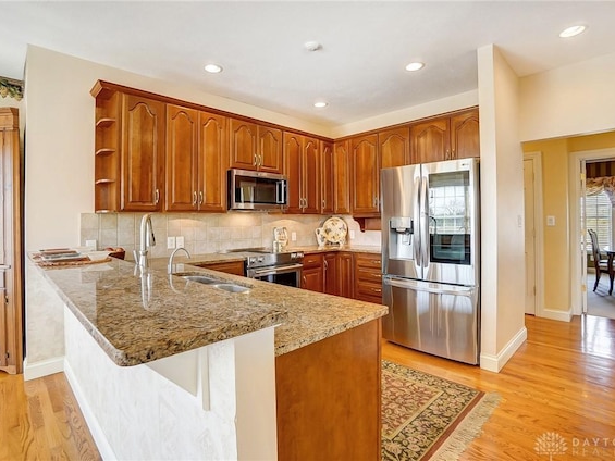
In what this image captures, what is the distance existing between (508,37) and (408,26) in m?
0.83

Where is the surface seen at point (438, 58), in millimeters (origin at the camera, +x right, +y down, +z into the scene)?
(1118, -1477, 2834)

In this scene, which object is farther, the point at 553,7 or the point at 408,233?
the point at 408,233

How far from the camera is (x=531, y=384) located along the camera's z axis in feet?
8.02

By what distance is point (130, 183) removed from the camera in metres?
2.77

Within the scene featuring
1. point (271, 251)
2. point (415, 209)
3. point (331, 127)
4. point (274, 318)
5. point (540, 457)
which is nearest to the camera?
point (274, 318)

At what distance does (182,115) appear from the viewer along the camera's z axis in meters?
3.11

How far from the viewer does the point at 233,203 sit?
3.39 metres

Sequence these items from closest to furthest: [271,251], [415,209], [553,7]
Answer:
[553,7] → [415,209] → [271,251]

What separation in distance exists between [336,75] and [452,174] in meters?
1.42

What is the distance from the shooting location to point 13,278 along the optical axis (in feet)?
8.77

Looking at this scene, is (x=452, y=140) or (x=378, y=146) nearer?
(x=452, y=140)

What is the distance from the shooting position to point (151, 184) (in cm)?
291

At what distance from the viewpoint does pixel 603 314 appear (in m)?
4.16

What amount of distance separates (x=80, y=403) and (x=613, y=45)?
476cm

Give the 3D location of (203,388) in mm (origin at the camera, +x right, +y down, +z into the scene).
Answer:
(-251, 381, 795)

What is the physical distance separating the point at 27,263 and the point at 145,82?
1.90 meters

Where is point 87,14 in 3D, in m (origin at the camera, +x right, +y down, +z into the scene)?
(-1.46, -1.43, 2.19)

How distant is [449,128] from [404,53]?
1.05 meters

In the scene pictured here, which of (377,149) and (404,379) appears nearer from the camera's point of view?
(404,379)

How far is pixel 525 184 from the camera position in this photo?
430 centimetres

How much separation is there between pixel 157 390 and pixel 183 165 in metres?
2.41

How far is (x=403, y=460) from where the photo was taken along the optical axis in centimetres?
170
